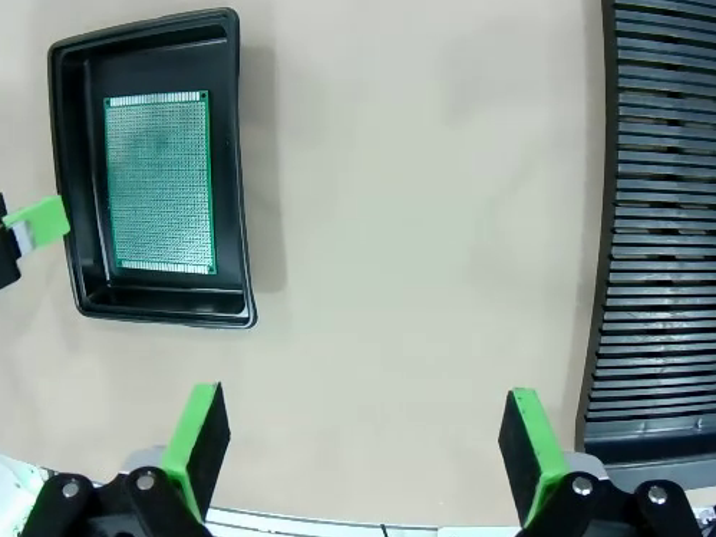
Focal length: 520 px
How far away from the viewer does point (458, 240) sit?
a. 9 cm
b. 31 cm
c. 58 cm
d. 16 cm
b.
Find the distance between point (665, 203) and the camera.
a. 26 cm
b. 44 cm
a.
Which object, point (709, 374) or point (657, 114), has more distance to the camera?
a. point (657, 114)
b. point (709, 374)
b.
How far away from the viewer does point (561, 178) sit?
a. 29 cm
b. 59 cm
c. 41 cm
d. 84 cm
a.
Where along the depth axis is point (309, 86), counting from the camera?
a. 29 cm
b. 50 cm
a.
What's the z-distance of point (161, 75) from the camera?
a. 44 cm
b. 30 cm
b.
